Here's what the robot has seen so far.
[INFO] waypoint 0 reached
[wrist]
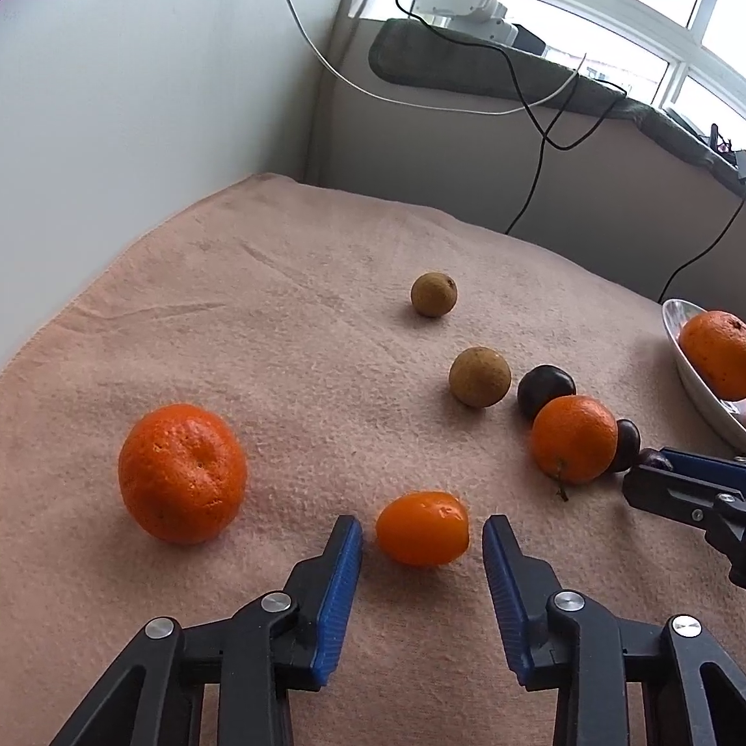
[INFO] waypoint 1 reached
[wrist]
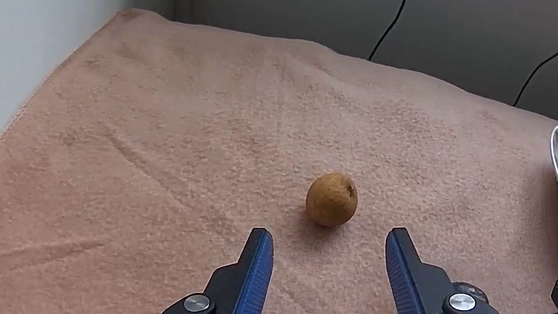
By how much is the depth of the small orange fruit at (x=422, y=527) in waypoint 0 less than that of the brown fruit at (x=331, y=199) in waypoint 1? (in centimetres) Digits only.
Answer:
4.4
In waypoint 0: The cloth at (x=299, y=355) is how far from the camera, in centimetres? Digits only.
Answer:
16.9
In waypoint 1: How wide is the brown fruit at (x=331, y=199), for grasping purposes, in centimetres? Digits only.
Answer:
2.5
